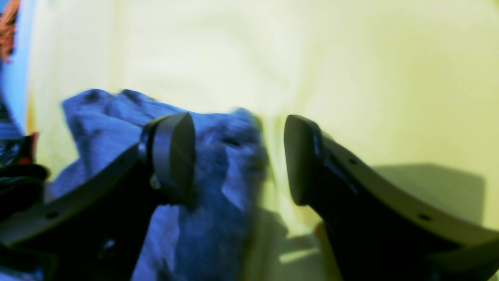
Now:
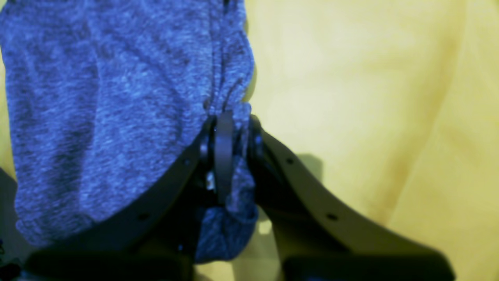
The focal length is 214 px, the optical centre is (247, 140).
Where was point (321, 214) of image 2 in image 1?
on the gripper
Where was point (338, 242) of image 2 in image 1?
on the gripper
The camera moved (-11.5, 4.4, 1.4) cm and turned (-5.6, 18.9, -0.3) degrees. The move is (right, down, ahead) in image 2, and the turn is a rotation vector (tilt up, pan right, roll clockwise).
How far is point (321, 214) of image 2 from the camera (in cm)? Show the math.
In image 1: it moves with the camera, so can't triangulate
Depth by eye ≈ 5.8 cm
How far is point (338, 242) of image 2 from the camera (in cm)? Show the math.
In image 1: it moves with the camera, so can't triangulate
Depth by eye ≈ 5.0 cm
